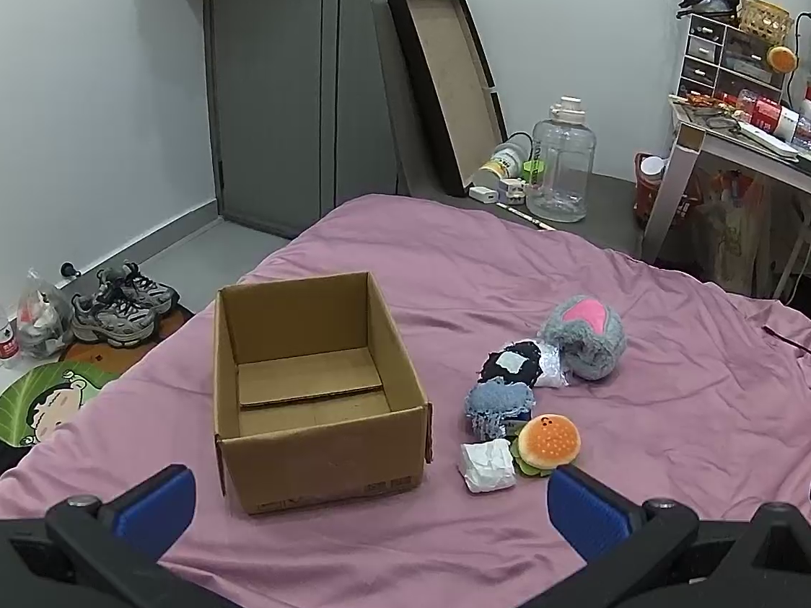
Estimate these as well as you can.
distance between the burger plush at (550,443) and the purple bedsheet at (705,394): 0.223m
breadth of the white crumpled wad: 0.043m
